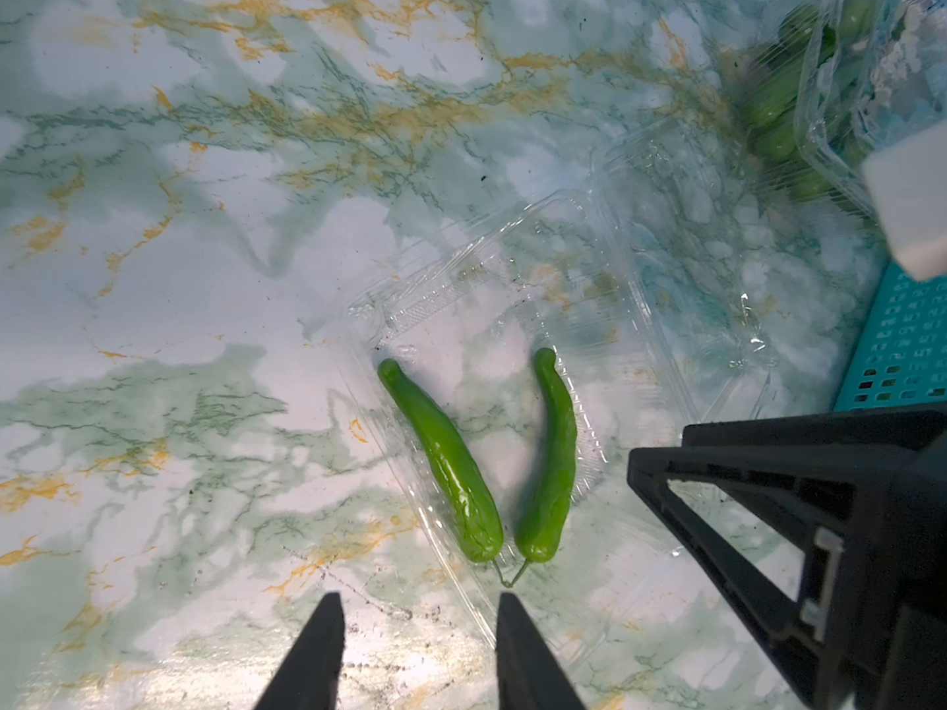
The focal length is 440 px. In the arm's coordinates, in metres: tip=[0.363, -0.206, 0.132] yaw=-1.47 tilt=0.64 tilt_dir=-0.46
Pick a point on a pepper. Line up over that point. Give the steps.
Pepper: pixel (479, 532)
Spot straight below the gripper: (317, 500)
Offset right in the picture ~ 0.074 m
Offset up in the picture ~ -0.016 m
Picture right, in the arm's axes = (cos(yaw), sin(yaw)) = (cos(-1.47), sin(-1.47)) = (0.101, -0.995)
Picture up, in the arm's axes = (-sin(yaw), cos(yaw)) = (0.995, 0.101)
Move = offset right * picture right + offset up * picture up = 0.074 * (0.101, -0.995) + (-0.016) * (0.995, 0.101) = (-0.008, -0.075) m
Target = tip + move = (0.363, -0.206) + (-0.008, -0.075) = (0.355, -0.281) m
Length of the move = sqrt((-0.008)**2 + (-0.075)**2) = 0.075 m
Lined up to begin with (within 0.02 m)? 0.075 >= 0.02, so no
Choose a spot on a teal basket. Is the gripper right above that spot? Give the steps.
Teal basket: pixel (932, 364)
Spot straight below the gripper: (317, 500)
Offset right in the picture ~ 0.370 m
Offset up in the picture ~ 0.062 m
Picture right, in the arm's axes = (cos(yaw), sin(yaw)) = (cos(-1.47), sin(-1.47)) = (0.101, -0.995)
Picture up, in the arm's axes = (-sin(yaw), cos(yaw)) = (0.995, 0.101)
Move = offset right * picture right + offset up * picture up = 0.370 * (0.101, -0.995) + 0.062 * (0.995, 0.101) = (0.099, -0.362) m
Target = tip + move = (0.363, -0.206) + (0.099, -0.362) = (0.462, -0.568) m
Length of the move = sqrt(0.099**2 + (-0.362)**2) = 0.375 m
Lined up (within 0.02 m)? 0.375 >= 0.02, so no
